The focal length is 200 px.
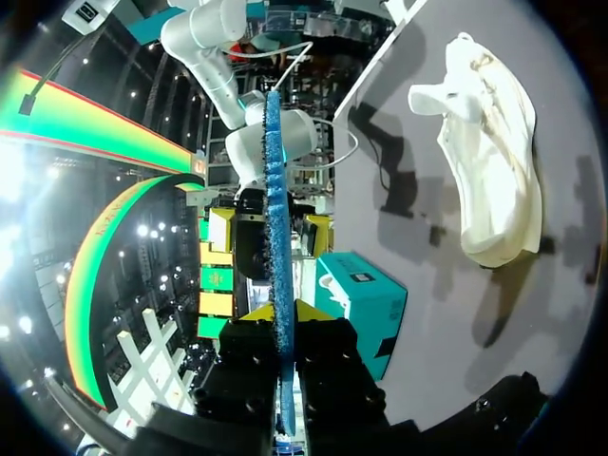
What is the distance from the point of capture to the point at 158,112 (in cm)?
392.0

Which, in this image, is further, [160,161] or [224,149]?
[160,161]

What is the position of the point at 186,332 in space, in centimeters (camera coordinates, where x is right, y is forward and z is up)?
(-399.0, 570.4, -379.2)

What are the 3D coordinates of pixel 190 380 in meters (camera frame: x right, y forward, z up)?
(-3.748, 4.736, -5.349)

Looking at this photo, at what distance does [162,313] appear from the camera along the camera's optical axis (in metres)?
4.738

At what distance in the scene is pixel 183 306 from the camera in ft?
18.905

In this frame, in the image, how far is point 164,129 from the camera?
4304mm

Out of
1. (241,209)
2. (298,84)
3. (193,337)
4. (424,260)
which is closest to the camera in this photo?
(241,209)

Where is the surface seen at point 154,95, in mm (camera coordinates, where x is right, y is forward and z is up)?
(-3896, 3506, 3591)

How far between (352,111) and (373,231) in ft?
1.536

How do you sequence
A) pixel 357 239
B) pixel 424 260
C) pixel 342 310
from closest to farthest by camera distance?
pixel 424 260
pixel 357 239
pixel 342 310

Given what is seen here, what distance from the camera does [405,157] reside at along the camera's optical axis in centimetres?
38.2

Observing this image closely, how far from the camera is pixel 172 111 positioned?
4.407m

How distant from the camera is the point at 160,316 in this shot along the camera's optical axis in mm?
4605

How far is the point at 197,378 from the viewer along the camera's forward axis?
4.984 m

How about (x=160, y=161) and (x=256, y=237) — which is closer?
(x=256, y=237)

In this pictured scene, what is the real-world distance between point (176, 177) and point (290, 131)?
5.481 meters

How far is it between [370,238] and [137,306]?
230.27 inches

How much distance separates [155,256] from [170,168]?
2522mm

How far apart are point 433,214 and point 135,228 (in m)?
5.661

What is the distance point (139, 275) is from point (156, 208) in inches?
76.27

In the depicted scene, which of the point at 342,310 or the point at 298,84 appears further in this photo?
the point at 298,84

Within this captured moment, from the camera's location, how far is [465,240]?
0.137m
